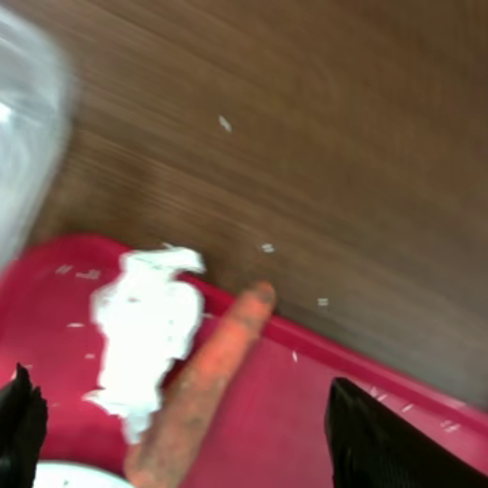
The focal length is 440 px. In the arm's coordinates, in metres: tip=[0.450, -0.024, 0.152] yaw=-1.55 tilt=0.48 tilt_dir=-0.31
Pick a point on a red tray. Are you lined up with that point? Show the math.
Red tray: at (263, 448)
Spot straight below the gripper: (140, 311)
Gap right in the image ~ 0.080 m
Gap up in the image ~ -0.092 m
Image right, in the arm's axes = (cos(yaw), sin(yaw)) = (cos(-1.55), sin(-1.55)) = (0.021, -1.000)
Image up, in the arm's axes = (-sin(yaw), cos(yaw)) = (1.000, 0.021)
Move = gap right * image right + gap up * image up = 0.080 * (0.021, -1.000) + (-0.092) * (1.000, 0.021) = (-0.090, -0.082) m
Target = tip + move = (0.450, -0.024) + (-0.090, -0.082) = (0.360, -0.106) m
Length of the move = sqrt((-0.090)**2 + (-0.082)**2) = 0.122 m
Lined up (within 0.02 m)? 0.122 >= 0.02, so no
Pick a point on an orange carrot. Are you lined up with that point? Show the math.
Orange carrot: at (159, 461)
Spot straight below the gripper: (140, 311)
Gap right in the image ~ 0.011 m
Gap up in the image ~ -0.078 m
Image right, in the arm's axes = (cos(yaw), sin(yaw)) = (cos(-1.55), sin(-1.55)) = (0.021, -1.000)
Image up, in the arm's axes = (-sin(yaw), cos(yaw)) = (1.000, 0.021)
Move = gap right * image right + gap up * image up = 0.011 * (0.021, -1.000) + (-0.078) * (1.000, 0.021) = (-0.078, -0.013) m
Target = tip + move = (0.450, -0.024) + (-0.078, -0.013) = (0.372, -0.037) m
Length of the move = sqrt((-0.078)**2 + (-0.013)**2) = 0.079 m
Lined up (within 0.02 m)? 0.079 >= 0.02, so no
